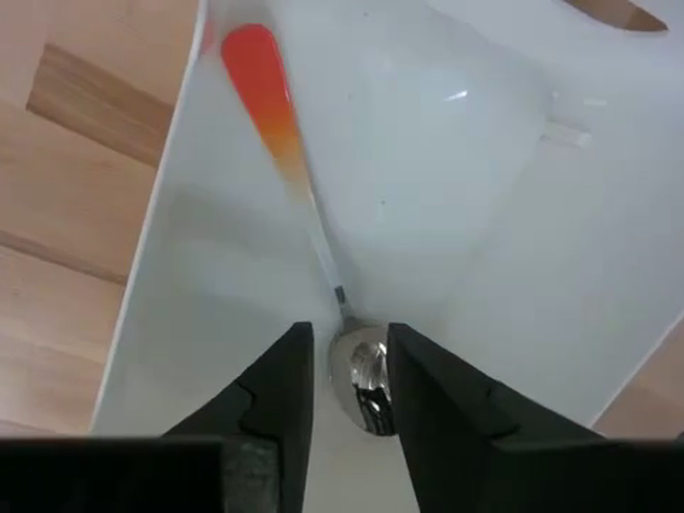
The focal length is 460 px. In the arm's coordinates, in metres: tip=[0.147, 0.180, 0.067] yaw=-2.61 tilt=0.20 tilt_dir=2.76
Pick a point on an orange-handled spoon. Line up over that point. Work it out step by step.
Orange-handled spoon: at (280, 120)
Going straight down, the gripper lands at: (312, 215)
Error right in the image ≈ -0.011 m
Error up in the image ≈ 0.037 m
Image right, in the arm's axes = (cos(yaw), sin(yaw)) = (cos(-2.61), sin(-2.61)) = (-0.862, -0.507)
Image up, in the arm's axes = (-sin(yaw), cos(yaw)) = (0.507, -0.862)
Move = error right · image right + error up · image up = -0.011 · (-0.862, -0.507) + 0.037 · (0.507, -0.862) = (0.028, -0.026) m
Target = tip + move = (0.147, 0.180) + (0.028, -0.026) = (0.175, 0.154) m
Length of the move = √(0.028² + (-0.026)²) = 0.038 m
Already lined up (within 0.02 m)? 0.038 ≥ 0.02, so no
